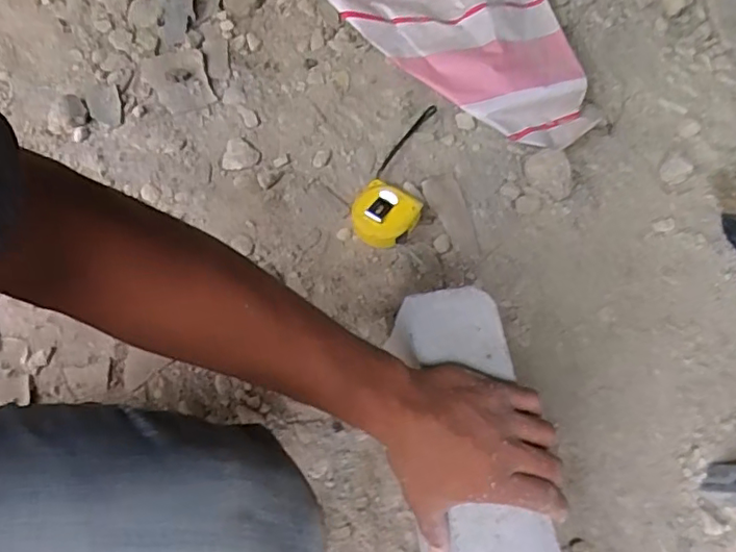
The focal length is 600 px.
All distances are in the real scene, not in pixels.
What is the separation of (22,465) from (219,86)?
64.1 cm

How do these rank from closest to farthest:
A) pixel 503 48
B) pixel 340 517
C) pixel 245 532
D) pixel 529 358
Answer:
pixel 245 532 < pixel 340 517 < pixel 529 358 < pixel 503 48

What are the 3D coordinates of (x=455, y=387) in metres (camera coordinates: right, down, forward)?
(0.064, 0.082, 0.438)

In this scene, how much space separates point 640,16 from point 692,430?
598 millimetres

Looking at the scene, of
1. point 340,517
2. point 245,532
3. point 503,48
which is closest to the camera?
point 245,532

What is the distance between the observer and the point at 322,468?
633 mm

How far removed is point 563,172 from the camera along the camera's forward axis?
2.395 ft

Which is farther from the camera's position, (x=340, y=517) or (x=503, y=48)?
(x=503, y=48)

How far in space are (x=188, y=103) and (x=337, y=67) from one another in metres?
0.209

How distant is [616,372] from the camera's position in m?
0.688

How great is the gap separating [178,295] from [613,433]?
1.739ft

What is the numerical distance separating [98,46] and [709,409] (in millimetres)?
918

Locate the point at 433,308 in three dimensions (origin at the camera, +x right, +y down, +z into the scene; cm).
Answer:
(5.4, 2.7, 48.8)

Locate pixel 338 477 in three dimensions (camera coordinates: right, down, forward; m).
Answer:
(-0.030, 0.212, 0.629)

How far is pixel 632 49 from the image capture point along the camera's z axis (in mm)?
854

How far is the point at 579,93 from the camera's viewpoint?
0.774 metres

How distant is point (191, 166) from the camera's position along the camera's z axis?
0.772 metres

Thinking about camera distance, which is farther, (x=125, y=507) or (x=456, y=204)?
(x=456, y=204)

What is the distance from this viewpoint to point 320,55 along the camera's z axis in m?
0.844

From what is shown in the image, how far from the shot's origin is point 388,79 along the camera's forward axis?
82.0 cm

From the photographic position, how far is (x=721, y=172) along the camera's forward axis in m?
0.785

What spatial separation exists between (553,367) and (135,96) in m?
0.644
